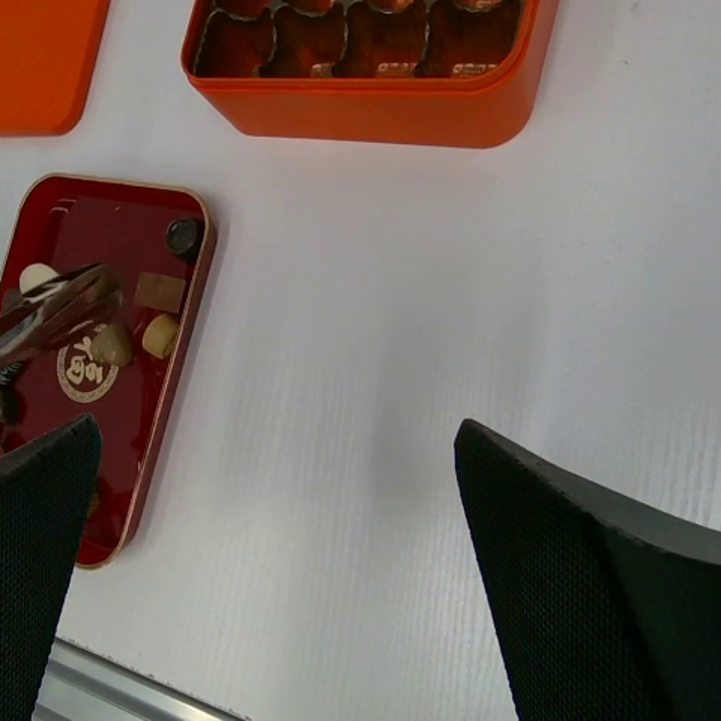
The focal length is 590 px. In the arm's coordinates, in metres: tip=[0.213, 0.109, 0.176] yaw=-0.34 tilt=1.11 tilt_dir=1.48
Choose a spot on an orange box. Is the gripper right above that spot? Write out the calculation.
Orange box: pixel (275, 44)
Spot straight below the gripper: (423, 447)
Error right in the picture: about -0.064 m
Error up in the picture: about 0.221 m
Picture right, in the arm's axes = (cos(yaw), sin(yaw)) = (cos(-0.34), sin(-0.34)) = (0.943, -0.333)
Picture up, in the arm's axes = (-sin(yaw), cos(yaw)) = (0.333, 0.943)
Move = error right * picture right + error up * picture up = -0.064 * (0.943, -0.333) + 0.221 * (0.333, 0.943) = (0.013, 0.230) m
Target = tip + move = (0.213, 0.109) + (0.013, 0.230) = (0.226, 0.339) m
Length of the move = sqrt(0.013^2 + 0.230^2) = 0.230 m
Lined up (within 0.02 m)? 0.230 >= 0.02, so no
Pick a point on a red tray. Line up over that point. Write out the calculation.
Red tray: pixel (75, 221)
Spot straight below the gripper: (423, 447)
Error right in the picture: about -0.241 m
Error up in the picture: about 0.162 m
Picture right, in the arm's axes = (cos(yaw), sin(yaw)) = (cos(-0.34), sin(-0.34)) = (0.943, -0.333)
Picture up, in the arm's axes = (-sin(yaw), cos(yaw)) = (0.333, 0.943)
Move = error right * picture right + error up * picture up = -0.241 * (0.943, -0.333) + 0.162 * (0.333, 0.943) = (-0.173, 0.233) m
Target = tip + move = (0.213, 0.109) + (-0.173, 0.233) = (0.040, 0.342) m
Length of the move = sqrt((-0.173)^2 + 0.233^2) = 0.290 m
Lined up already (within 0.02 m)? 0.290 >= 0.02, so no
